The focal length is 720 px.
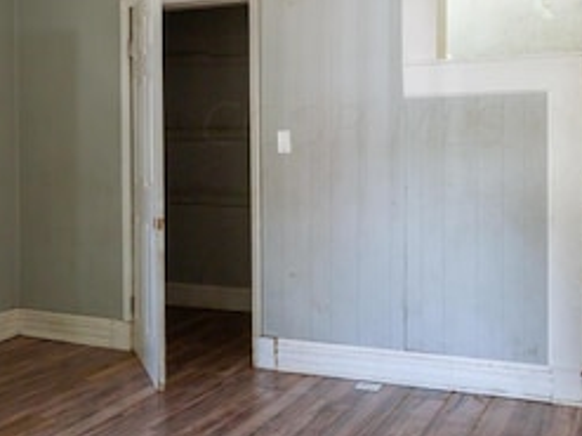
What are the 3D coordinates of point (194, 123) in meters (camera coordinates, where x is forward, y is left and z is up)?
(5.68, 0.74, 0.75)

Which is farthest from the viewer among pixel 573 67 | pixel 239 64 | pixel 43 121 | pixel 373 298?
pixel 239 64

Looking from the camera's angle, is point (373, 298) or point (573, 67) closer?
point (573, 67)

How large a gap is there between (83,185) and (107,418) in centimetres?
160

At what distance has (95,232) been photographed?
14.9ft

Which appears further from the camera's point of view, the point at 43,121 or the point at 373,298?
the point at 43,121

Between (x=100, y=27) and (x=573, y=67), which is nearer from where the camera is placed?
(x=573, y=67)

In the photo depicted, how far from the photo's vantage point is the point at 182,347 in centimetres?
464

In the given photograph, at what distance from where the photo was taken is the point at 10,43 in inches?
181

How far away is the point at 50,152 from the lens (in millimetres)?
4627

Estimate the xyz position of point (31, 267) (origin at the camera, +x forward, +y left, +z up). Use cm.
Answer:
(477, 160, -28)

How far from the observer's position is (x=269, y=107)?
397 cm

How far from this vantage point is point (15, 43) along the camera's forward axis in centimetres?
463

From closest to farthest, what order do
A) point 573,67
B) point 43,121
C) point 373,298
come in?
point 573,67
point 373,298
point 43,121

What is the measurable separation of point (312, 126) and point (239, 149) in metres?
1.74

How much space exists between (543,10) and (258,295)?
7.88 feet

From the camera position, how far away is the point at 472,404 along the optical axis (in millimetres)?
3472

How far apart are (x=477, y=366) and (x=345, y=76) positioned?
5.23 feet

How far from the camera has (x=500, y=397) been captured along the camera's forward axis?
11.5 feet

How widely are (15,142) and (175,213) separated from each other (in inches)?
56.4

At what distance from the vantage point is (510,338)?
350cm

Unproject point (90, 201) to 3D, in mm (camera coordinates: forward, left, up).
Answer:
(4537, 1199, 123)

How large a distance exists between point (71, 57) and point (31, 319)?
64.8 inches
